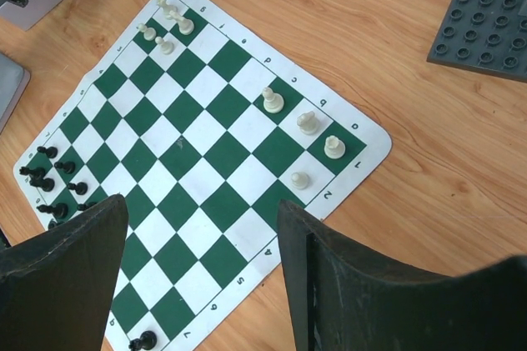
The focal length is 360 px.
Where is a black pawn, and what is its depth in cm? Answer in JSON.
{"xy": [146, 343], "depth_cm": 34.6}
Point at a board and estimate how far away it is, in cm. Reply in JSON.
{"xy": [170, 137], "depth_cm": 39.3}
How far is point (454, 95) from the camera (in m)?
0.294
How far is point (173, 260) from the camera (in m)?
0.360
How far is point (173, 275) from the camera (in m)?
0.357
